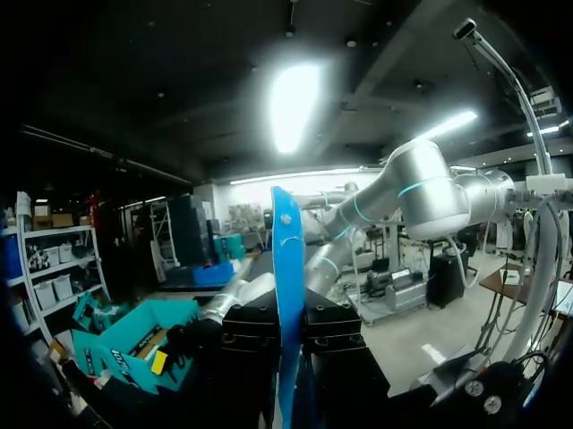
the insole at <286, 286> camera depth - 0.09m
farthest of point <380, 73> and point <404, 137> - point <404, 137>
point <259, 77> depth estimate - 2.12m
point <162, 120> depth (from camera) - 2.41m
